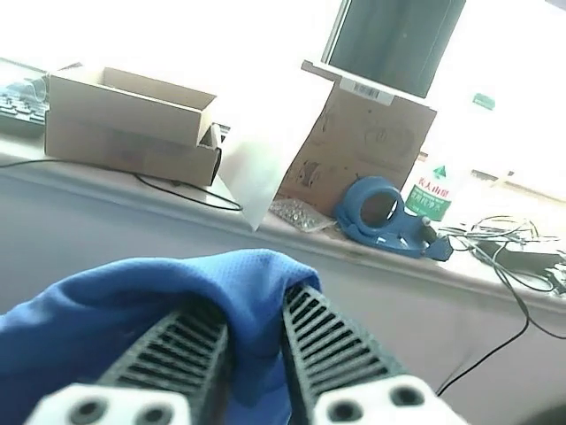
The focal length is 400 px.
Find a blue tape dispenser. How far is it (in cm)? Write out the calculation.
Pixel: (389, 217)
Opposite edges: (348, 189), (418, 258)
Span in the image = √((418 − 348)² + (258 − 189)²) = 98 px
Physical span ≈ 14.1 cm
Depth = focal length × physical span ÷ span in the image = 400 × 14.1 ÷ 98 = 57.6 cm
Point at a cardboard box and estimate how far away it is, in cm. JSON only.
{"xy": [133, 116], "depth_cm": 42.8}
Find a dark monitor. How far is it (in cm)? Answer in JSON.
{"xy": [398, 40], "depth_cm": 74.3}
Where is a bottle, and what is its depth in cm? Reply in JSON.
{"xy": [435, 197], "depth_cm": 63.6}
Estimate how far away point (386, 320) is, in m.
0.60
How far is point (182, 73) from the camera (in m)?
0.82
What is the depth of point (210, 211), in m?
0.48
